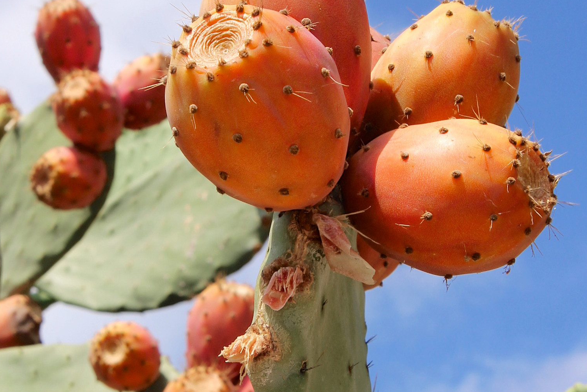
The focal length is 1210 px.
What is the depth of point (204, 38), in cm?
39.1
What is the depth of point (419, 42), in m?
0.438
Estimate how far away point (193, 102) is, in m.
0.385
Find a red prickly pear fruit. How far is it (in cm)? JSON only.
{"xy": [449, 195], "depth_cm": 39.9}
